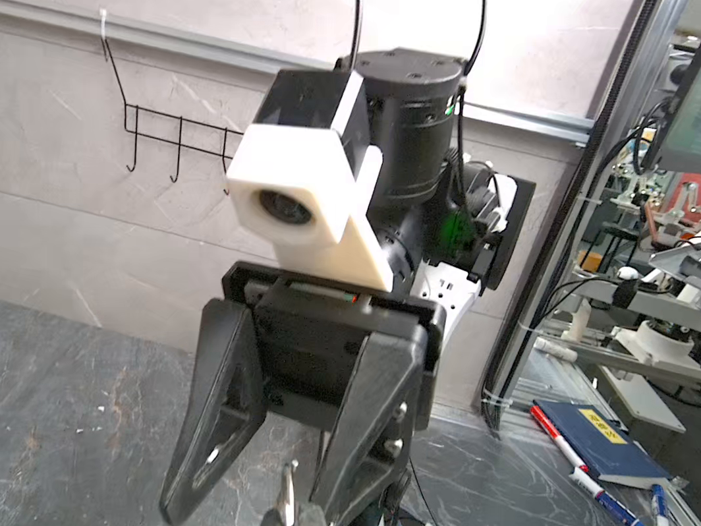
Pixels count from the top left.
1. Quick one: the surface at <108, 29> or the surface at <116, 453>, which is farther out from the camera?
the surface at <108, 29>
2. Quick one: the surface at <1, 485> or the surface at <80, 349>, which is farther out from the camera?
the surface at <80, 349>
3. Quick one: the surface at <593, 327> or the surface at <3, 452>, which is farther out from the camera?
the surface at <593, 327>
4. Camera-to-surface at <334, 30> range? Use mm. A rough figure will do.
about 666 mm
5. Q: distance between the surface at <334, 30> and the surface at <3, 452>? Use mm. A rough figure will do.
about 691 mm
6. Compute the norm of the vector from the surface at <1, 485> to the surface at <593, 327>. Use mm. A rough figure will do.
about 1308 mm
